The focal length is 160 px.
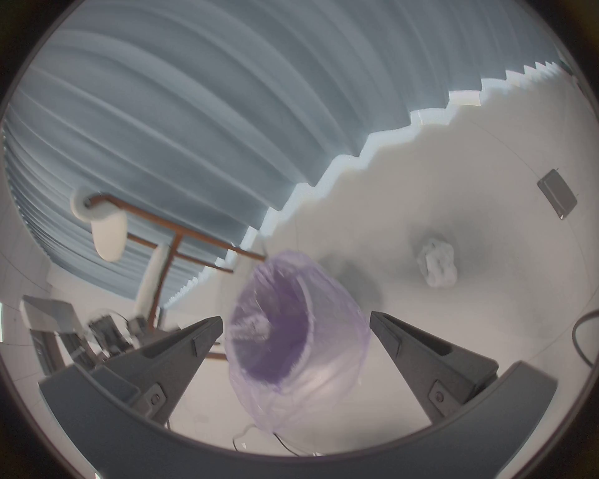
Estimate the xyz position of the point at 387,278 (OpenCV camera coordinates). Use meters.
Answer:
(0.220, 0.094, 0.364)

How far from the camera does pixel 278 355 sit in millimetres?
229

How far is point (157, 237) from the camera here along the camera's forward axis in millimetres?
766

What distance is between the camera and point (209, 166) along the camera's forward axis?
0.52 m

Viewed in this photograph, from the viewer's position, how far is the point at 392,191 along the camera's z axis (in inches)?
17.35

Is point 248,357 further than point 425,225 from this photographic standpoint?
No

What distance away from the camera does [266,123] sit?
0.44m

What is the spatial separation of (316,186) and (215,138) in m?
0.46

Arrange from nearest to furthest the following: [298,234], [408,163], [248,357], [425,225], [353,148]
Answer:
[248,357]
[425,225]
[408,163]
[353,148]
[298,234]

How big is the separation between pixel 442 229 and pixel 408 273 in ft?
0.45

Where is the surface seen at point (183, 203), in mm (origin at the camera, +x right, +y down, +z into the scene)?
(-570, -181, 685)

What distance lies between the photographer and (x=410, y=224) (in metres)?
0.37

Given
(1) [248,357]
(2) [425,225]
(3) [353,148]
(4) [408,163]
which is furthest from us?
(3) [353,148]

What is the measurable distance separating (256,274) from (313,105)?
0.52 metres

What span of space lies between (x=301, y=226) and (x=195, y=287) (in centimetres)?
131.8

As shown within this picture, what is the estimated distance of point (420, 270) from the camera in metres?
0.32

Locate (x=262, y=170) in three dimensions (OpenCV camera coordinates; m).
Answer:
(-0.150, -0.289, 0.629)

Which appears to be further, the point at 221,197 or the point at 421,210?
the point at 221,197

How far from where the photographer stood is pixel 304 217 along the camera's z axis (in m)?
0.68

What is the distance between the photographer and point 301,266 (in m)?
0.26

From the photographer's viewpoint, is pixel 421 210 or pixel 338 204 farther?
pixel 338 204

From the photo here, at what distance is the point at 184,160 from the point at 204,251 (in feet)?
1.90

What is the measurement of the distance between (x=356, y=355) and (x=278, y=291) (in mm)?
179
